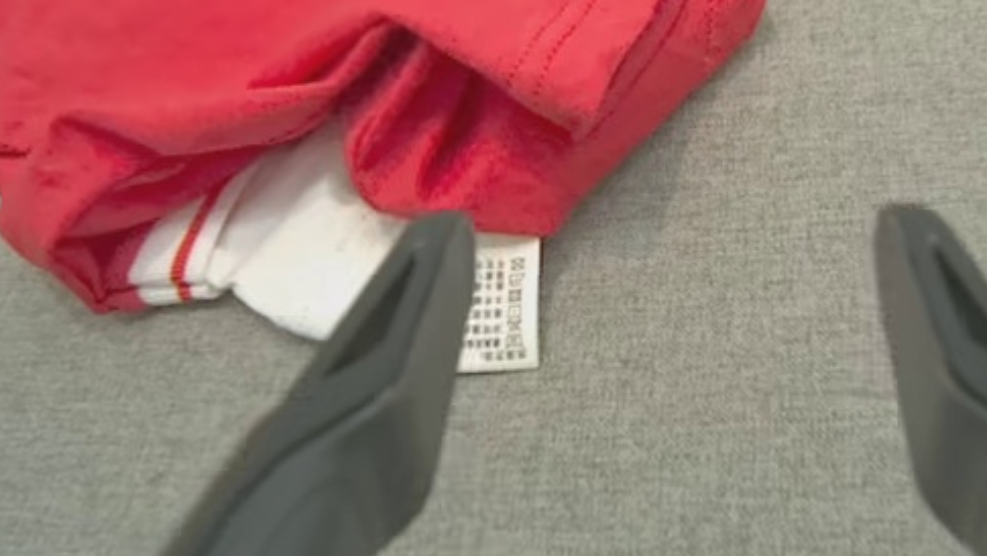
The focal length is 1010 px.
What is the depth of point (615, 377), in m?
0.194
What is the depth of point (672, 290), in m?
0.204
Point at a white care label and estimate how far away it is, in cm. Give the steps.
Position in the image: (505, 255)
Edge pixels: (498, 372), (501, 235)
Apparent size = √((501 − 498)² + (372 − 235)²) = 137 px
Physical size ≈ 2.7 cm
Distance from the camera = focal length × physical size / apparent size = 1010 × 2.7 / 137 = 19.9 cm
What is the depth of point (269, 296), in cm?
21.3
